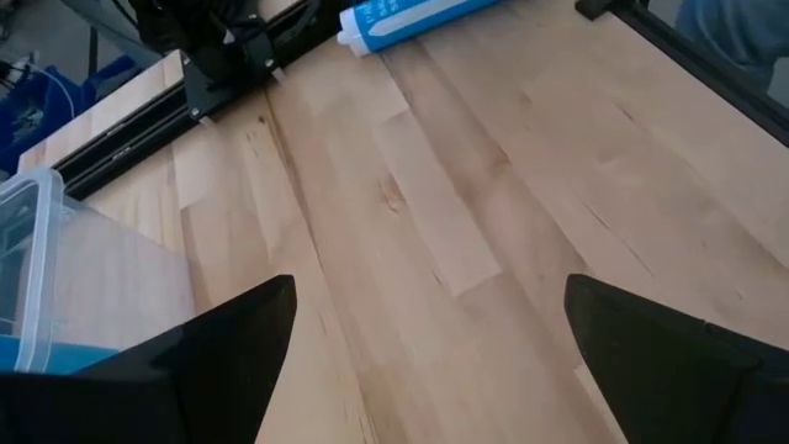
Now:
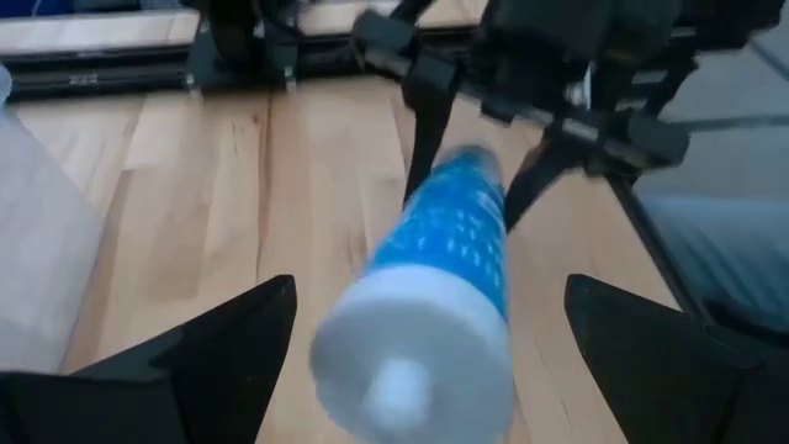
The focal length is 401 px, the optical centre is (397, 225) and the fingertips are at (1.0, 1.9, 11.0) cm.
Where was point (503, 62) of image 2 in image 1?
out of view
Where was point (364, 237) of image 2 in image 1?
[394, 182]
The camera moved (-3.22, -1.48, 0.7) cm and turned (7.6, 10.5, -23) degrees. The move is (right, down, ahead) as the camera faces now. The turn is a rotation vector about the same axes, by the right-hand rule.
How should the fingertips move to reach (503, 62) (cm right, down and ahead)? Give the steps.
Match in image 1: out of view, so can't triangulate
Estimated depth ≈ 20.5 cm
Right of the camera = (x - centre x) × depth / focal length = (503 - 397) × 20.5 / 401 = 5.4 cm
Down from the camera = (y - centre y) × depth / focal length = (62 - 225) × 20.5 / 401 = -8.3 cm
Offset = (right, down, depth) - fingertips = (5.4, -8.3, 20.5) - (1.0, 1.9, 11.0) = (4.4, -10.2, 9.5) cm
Would the fingertips close on that exact spot? no
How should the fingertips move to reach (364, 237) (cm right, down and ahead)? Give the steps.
Match in image 1: (394, 182)
Lens distortion: small
Without the rotation = (394, 182) rotated by (-7.6, -10.5, 23) degrees = (328, 221)
Shift in x = 328 - 364 = -36 px
Pixels from centre = 328 - 397 = -69 px
Depth = (focal length × move right - pixels from centre × move ahead) / shift = (401 × (-3.22) - (-69) × 0.7) / (-36) = (-1291.22 - (-48.3)) / (-36) = -1242.92 / (-36) = 34.5 cm
Right of the camera = (x - centre x) × depth / focal length = (364 - 397) × 34.5 / 401 = -2.8 cm
Down from the camera = (y - centre y) × depth / focal length = (237 - 225) × 34.5 / 401 = 1.0 cm
Offset = (right, down, depth) - fingertips = (-2.8, 1.0, 34.5) - (1.0, 1.9, 11.0) = (-3.8, -0.9, 23.5) cm
Would the fingertips close on that exact spot? no
